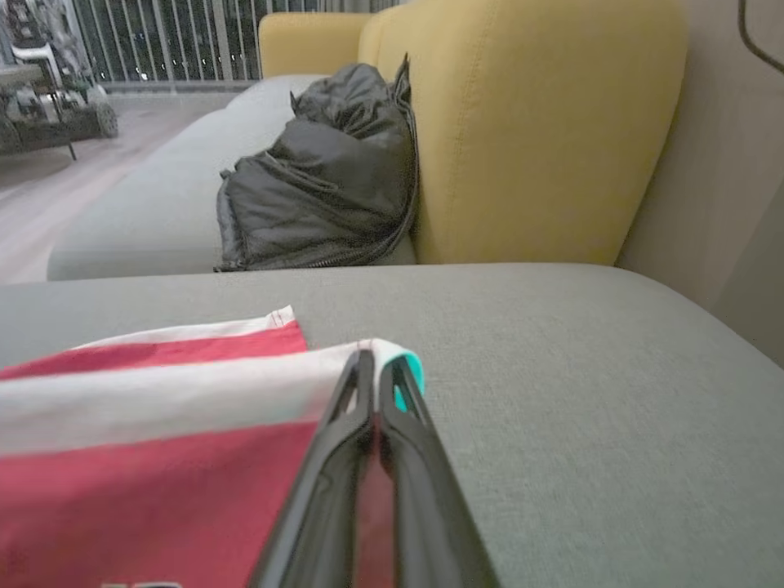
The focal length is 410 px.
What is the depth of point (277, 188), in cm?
56.0
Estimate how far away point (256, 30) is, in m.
3.195
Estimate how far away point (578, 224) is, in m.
0.563
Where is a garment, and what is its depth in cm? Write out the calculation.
Position in the image: (317, 197)
Edges: (235, 170), (415, 162)
Size in the image = √((415 - 235)² + (170 - 162)²) = 180 px
Physical size ≈ 26.9 cm
Depth = focal length × physical size / size in the image = 410 × 26.9 / 180 = 61.3 cm
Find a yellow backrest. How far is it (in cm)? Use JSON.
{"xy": [545, 76], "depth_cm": 46.8}
